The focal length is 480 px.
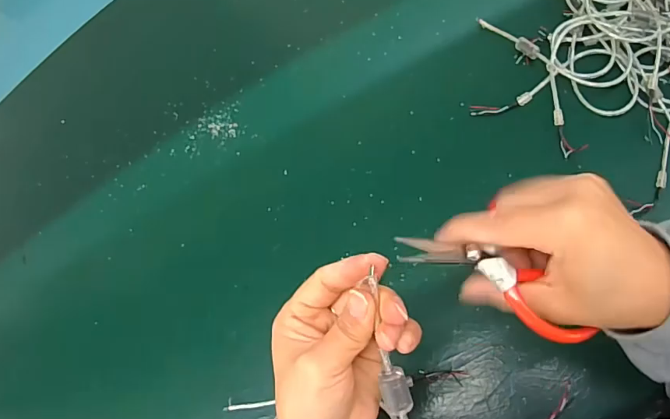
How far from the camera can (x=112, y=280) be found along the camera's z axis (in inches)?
22.06

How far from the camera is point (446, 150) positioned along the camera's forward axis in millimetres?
475

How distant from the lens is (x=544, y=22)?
483 mm

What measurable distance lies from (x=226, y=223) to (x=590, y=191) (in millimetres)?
407

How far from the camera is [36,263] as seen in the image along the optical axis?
630 mm

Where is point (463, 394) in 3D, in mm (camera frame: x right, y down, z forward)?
(116, 159, 387)

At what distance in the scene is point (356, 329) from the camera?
9.52 inches

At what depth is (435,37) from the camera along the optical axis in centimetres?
52.7

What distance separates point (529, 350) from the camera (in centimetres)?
38.1

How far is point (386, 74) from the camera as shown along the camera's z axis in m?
0.532

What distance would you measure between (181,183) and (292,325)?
368 millimetres

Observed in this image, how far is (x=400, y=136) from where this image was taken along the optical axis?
1.633 ft

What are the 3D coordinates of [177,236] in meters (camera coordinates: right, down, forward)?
(-0.188, 0.032, 0.550)

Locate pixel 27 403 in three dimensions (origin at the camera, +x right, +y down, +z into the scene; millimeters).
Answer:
(-438, 282, 545)
